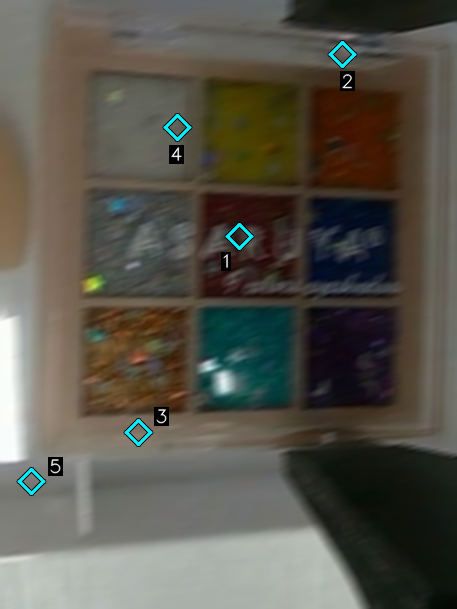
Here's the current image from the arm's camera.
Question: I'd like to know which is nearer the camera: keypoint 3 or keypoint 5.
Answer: Keypoint 3

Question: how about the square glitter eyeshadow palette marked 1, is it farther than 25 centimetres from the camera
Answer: No

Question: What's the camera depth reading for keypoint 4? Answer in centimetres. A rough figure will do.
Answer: 13 centimetres

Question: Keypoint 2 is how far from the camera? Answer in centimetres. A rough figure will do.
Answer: 14 centimetres

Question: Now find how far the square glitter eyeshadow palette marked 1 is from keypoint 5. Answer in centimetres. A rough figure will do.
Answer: 9 centimetres

